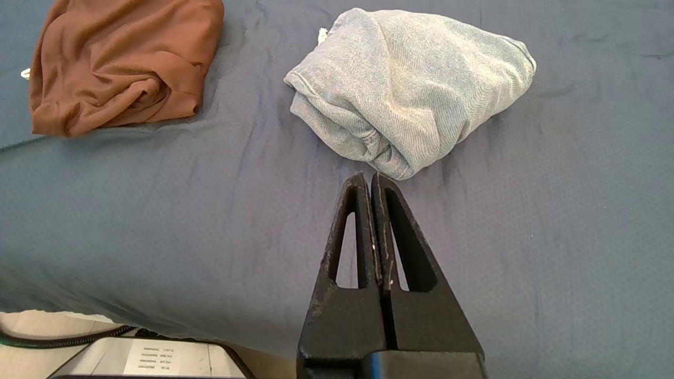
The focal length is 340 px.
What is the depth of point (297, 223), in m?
0.354
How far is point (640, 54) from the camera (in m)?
0.440
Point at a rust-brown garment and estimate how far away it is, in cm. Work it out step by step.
Position in the image: (121, 63)
Edge pixels: (30, 68), (208, 68)
Apparent span = 208 - 30 = 178 px
Physical span: about 21.7 cm
Depth = focal length * physical span / apparent span = 340 * 21.7 / 178 = 41.4 cm
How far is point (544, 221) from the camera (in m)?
0.354
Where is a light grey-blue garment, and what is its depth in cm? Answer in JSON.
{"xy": [411, 83], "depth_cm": 33.3}
